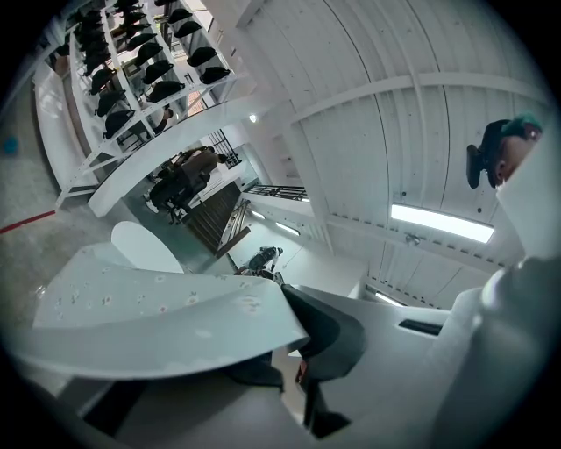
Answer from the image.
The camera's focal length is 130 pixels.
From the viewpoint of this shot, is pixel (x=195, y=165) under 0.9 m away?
No.
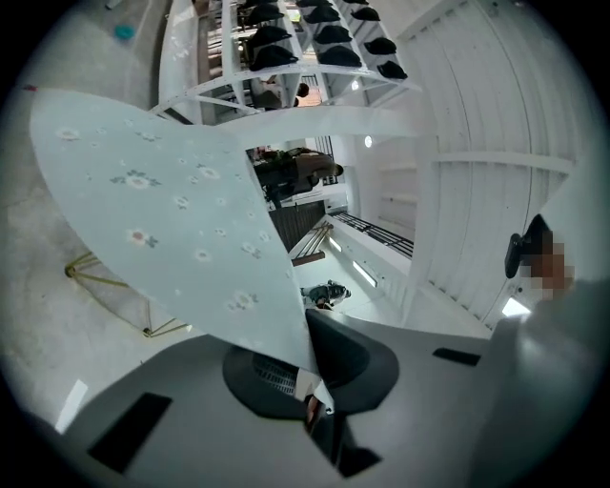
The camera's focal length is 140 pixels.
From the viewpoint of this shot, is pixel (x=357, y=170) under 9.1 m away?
Yes.
